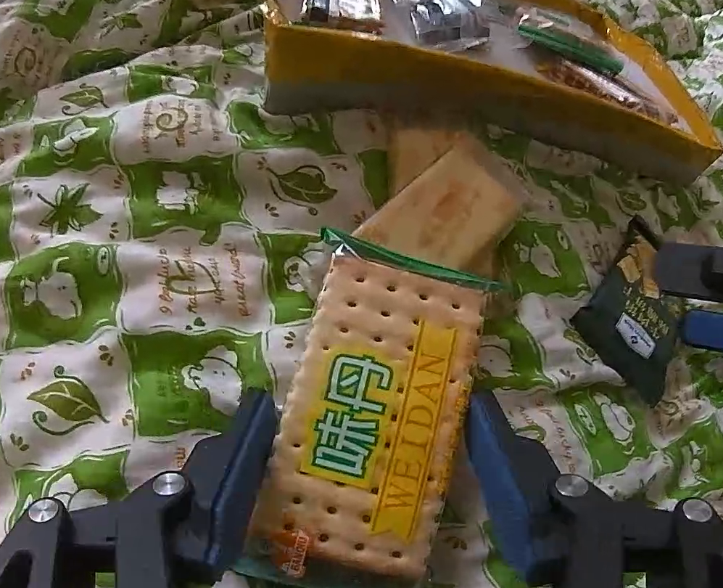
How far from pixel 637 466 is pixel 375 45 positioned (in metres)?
0.182

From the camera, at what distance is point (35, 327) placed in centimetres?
11.8

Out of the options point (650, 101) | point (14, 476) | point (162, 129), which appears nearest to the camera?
point (14, 476)

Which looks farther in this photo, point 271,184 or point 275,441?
point 271,184

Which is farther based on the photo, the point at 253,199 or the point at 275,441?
the point at 253,199

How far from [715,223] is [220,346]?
300mm

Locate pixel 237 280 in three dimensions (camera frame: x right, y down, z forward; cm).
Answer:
(-4.1, -0.4, 14.4)

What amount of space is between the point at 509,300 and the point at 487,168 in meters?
0.049

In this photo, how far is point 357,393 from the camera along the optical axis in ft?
0.372

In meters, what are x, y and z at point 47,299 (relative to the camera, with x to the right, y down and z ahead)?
(-0.104, 0.003, 0.120)

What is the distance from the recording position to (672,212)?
0.225 m

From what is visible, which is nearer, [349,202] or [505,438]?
[505,438]

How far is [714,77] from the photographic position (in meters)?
0.267

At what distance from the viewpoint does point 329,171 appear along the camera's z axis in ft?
0.554

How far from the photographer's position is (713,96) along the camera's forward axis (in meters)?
0.254

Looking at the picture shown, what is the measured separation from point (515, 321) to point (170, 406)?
0.387ft

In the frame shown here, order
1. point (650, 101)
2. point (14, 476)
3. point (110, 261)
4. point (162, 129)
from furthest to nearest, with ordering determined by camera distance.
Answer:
1. point (650, 101)
2. point (162, 129)
3. point (110, 261)
4. point (14, 476)

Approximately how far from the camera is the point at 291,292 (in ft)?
0.486

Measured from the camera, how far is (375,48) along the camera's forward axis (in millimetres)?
144

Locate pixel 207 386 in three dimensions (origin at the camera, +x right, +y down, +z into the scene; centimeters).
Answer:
(-4.5, 2.7, 12.3)

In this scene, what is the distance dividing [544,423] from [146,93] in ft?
0.692

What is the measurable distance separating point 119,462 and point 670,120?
32.1 cm

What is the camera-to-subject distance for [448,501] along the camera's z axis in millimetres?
117
